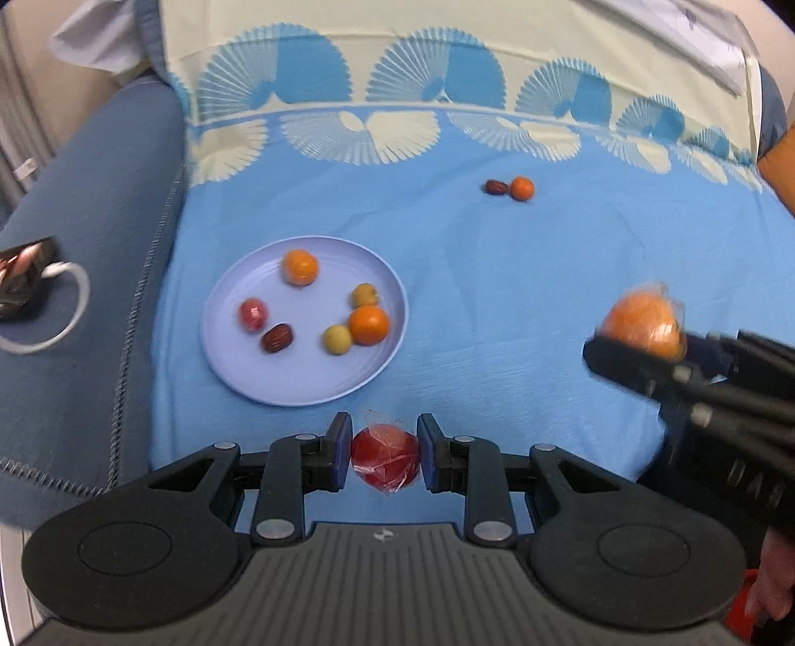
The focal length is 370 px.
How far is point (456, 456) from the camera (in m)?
0.10
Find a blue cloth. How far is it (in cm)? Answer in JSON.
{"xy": [75, 418], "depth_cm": 19.5}
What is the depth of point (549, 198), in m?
0.49
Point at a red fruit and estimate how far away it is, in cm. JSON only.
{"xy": [385, 454], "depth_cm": 12.9}
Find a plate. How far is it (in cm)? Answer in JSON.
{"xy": [302, 375], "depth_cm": 32.8}
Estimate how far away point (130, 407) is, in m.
0.26
